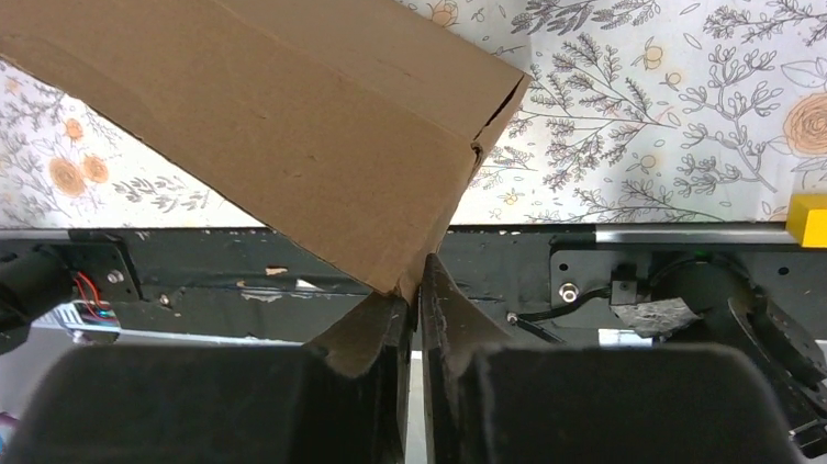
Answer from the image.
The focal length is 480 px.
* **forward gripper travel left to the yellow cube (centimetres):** 9.3
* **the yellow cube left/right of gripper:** right
